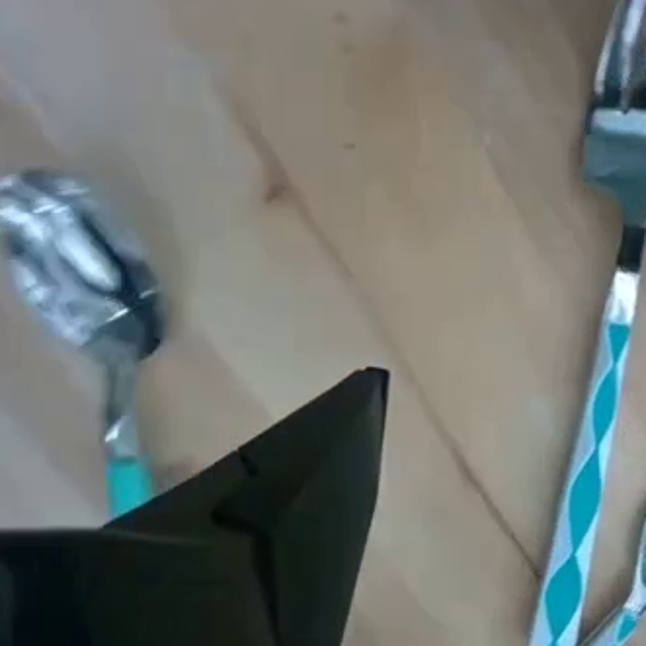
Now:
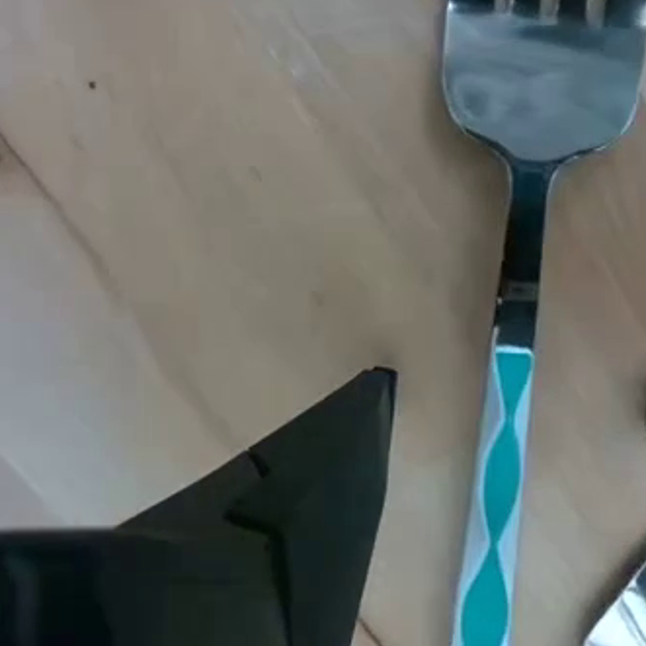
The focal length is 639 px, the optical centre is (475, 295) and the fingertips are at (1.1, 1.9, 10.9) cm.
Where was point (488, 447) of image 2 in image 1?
[593, 383]
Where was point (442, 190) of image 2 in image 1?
[577, 220]
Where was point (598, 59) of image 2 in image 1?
out of view
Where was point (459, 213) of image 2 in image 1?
[587, 235]
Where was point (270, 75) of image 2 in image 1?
[469, 140]
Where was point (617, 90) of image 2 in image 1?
out of view
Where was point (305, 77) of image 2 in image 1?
[492, 143]
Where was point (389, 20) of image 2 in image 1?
[551, 114]
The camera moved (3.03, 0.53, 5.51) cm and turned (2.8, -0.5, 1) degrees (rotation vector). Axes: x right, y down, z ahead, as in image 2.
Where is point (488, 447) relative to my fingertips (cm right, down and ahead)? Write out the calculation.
Match in image 1: (593, 383)
Lens distortion: small
Corrected for the turn = (593, 383) rotated by (-2.8, 0.5, -1) degrees = (602, 413)
Parallax in x = 602 - 488 = 114 px
Pixels from centre = 602 - 475 = 127 px
Depth = (focal length · move right - pixels from centre · move ahead) / parallax = (639 · 3.03 - 127 · 5.51) / 114 = (1936.17 - 699.77) / 114 = 1236.4 / 114 = 10.8 cm
Right of the camera = (x - centre x) · depth / focal length = (488 - 475) · 10.8 / 639 = 0.2 cm
Down from the camera = (y - centre y) · depth / focal length = (447 - 295) · 10.8 / 639 = 2.6 cm
Offset = (right, down, depth) - fingertips = (0.2, 2.6, 10.8) - (1.1, 1.9, 10.9) = (-0.9, 0.7, -0.1) cm
Between the fingers? yes
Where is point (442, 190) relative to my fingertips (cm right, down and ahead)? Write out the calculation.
Match in image 1: (577, 220)
Lens distortion: small
Corrected for the turn = (577, 220) rotated by (-2.8, 0.5, -1) degrees = (581, 250)
Parallax in x = 581 - 442 = 139 px
Pixels from centre = 581 - 475 = 106 px
Depth = (focal length · move right - pixels from centre · move ahead) / parallax = (639 · 3.03 - 106 · 5.51) / 139 = (1936.17 - 584.06) / 139 = 1352.11 / 139 = 9.7 cm
Right of the camera = (x - centre x) · depth / focal length = (442 - 475) · 9.7 / 639 = -0.5 cm
Down from the camera = (y - centre y) · depth / focal length = (190 - 295) · 9.7 / 639 = -1.6 cm
Offset = (right, down, depth) - fingertips = (-0.5, -1.6, 9.7) - (1.1, 1.9, 10.9) = (-1.6, -3.5, -1.2) cm
Between the fingers? no
